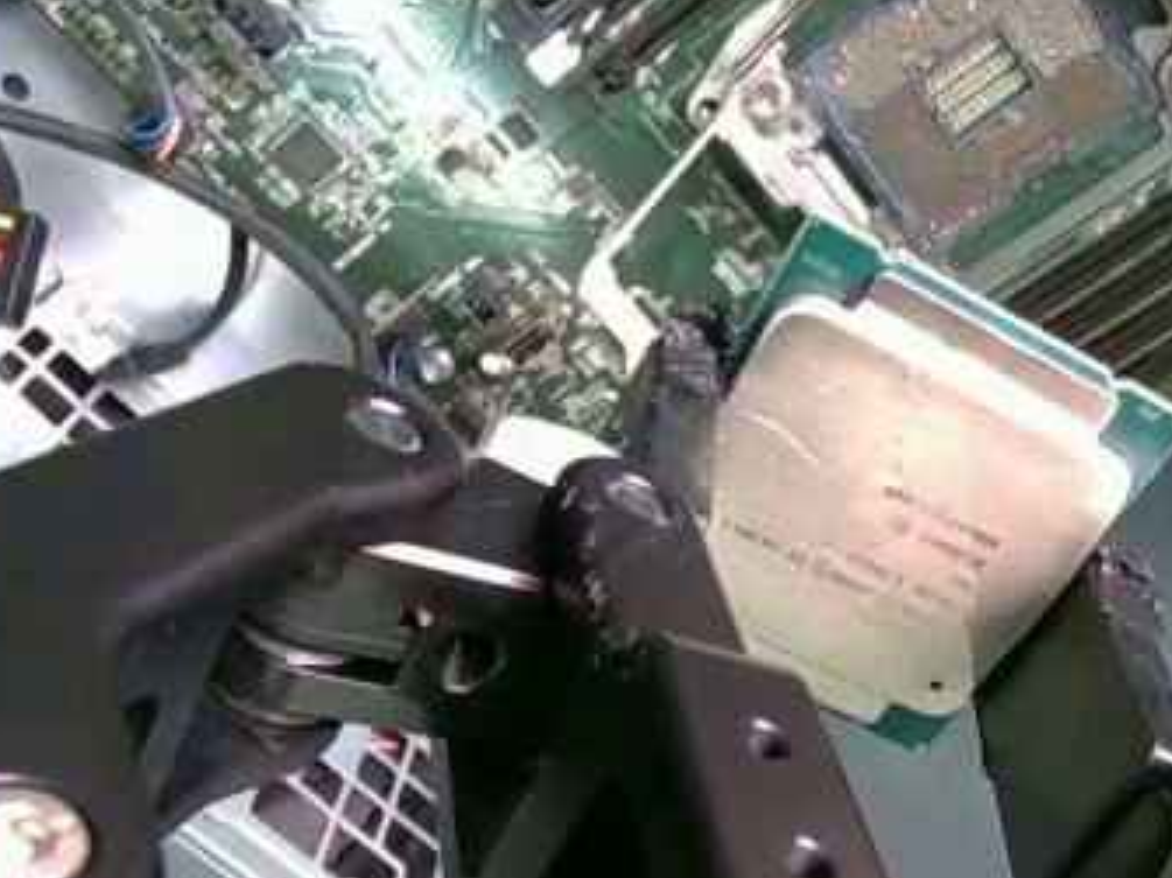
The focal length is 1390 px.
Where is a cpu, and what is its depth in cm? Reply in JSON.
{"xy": [914, 494], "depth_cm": 14.5}
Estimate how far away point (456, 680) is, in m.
0.11
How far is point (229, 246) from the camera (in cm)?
31.9
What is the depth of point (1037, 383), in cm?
14.4
